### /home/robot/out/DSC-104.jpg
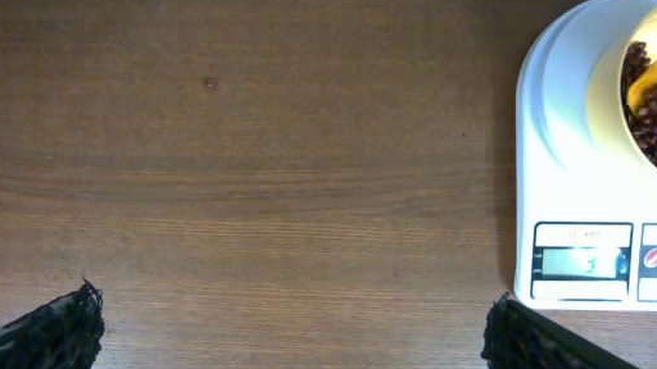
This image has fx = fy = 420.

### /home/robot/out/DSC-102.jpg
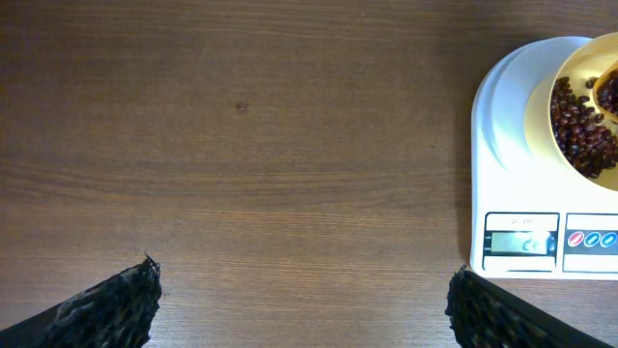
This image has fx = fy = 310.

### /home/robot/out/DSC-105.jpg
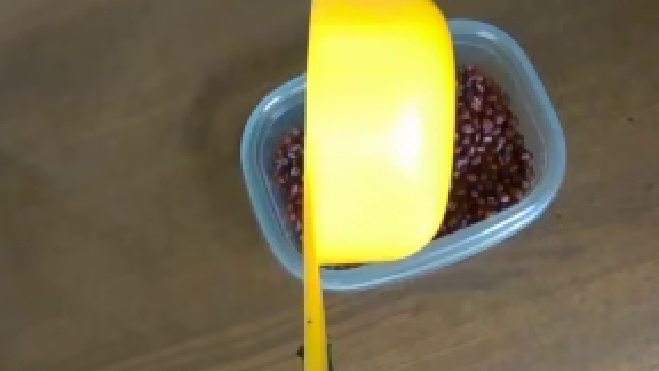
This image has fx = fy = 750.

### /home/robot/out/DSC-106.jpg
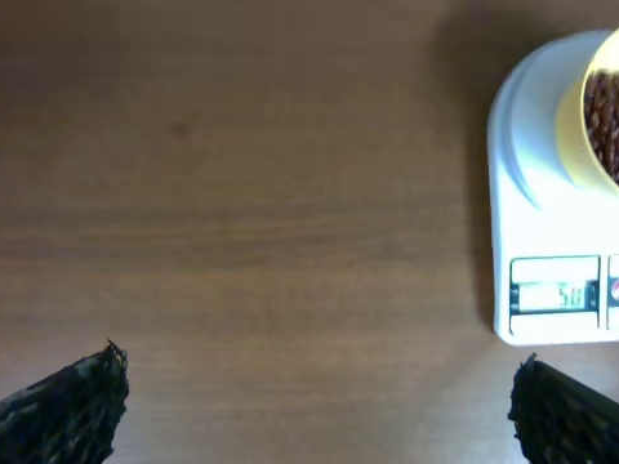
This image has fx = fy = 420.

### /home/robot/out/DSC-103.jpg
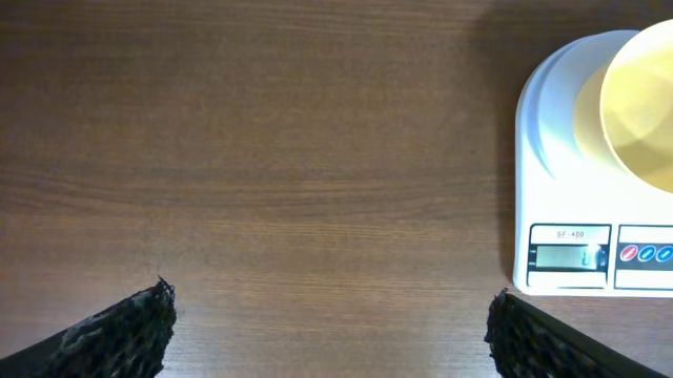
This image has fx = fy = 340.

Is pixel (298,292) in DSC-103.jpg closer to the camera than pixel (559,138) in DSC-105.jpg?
Yes.
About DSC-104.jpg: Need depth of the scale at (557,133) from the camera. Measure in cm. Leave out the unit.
28.5
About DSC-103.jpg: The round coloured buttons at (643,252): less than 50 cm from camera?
Yes.
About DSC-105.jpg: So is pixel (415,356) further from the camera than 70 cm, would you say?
No.
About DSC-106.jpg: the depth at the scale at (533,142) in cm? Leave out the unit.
27.7
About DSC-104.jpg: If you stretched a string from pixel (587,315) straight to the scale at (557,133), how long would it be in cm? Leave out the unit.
14.0
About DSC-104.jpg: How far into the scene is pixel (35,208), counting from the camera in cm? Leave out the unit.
29.9
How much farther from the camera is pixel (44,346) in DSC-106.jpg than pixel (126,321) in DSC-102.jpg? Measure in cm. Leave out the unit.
21.5
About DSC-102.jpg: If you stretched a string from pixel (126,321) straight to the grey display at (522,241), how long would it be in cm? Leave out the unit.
32.1
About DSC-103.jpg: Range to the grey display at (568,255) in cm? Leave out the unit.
28.5
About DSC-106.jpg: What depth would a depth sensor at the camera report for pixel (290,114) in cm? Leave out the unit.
31.5
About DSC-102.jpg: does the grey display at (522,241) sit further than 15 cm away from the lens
Yes.
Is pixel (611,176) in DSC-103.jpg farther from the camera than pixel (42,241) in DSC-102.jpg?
No.
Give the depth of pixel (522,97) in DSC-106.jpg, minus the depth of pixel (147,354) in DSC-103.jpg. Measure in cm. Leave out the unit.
19.7
